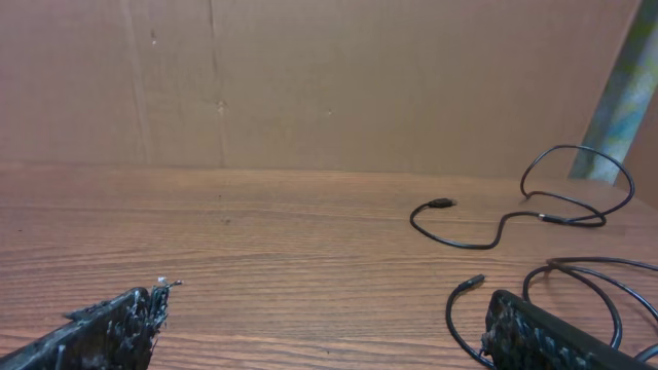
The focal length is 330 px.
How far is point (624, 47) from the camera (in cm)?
53.8
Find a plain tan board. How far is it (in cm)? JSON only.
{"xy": [392, 85], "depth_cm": 56.9}
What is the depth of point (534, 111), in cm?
58.3
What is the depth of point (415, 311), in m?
0.328
